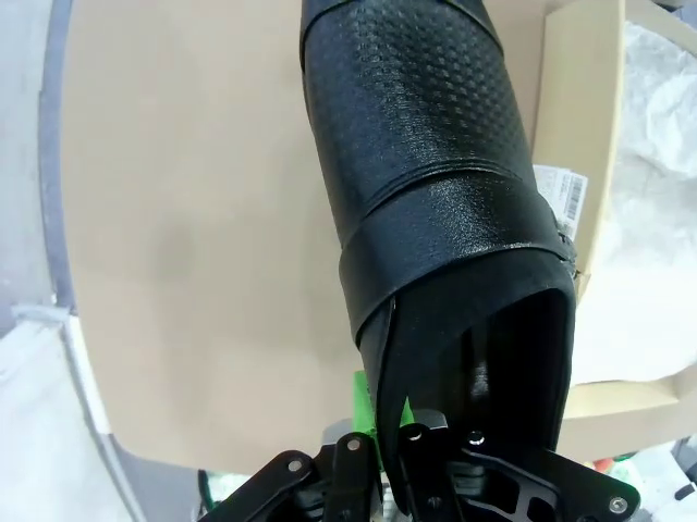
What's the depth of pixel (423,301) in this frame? About 3.5 inches
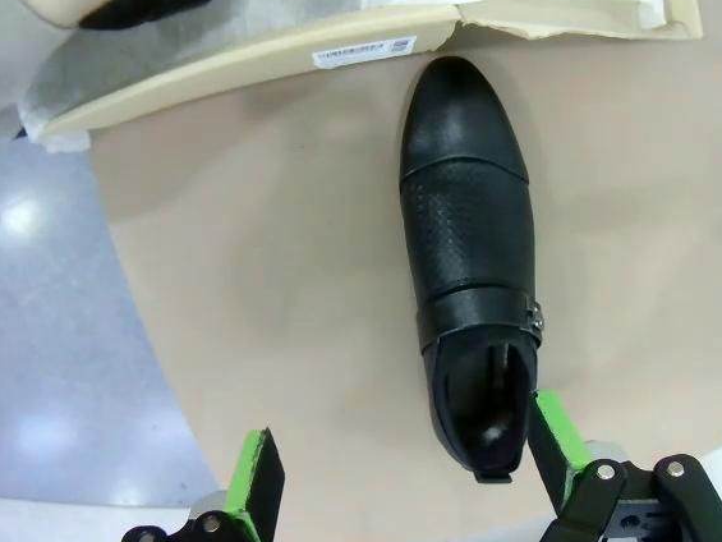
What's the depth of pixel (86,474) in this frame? About 60.0 inches
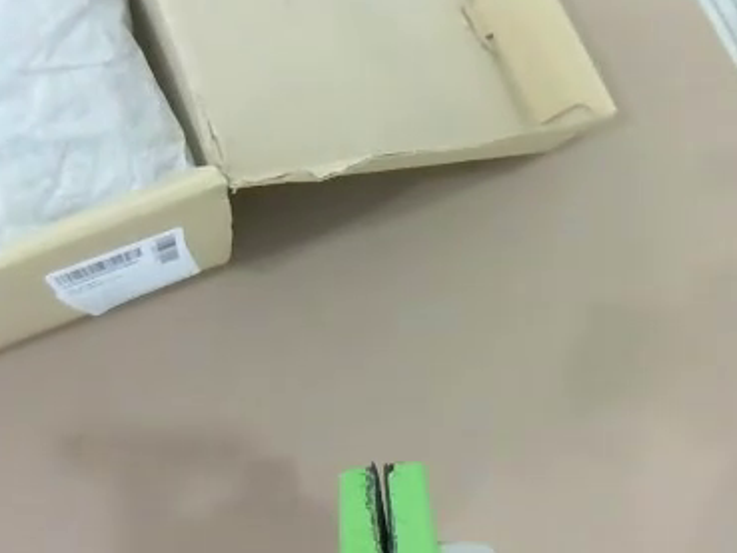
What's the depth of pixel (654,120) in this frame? About 15.6 inches
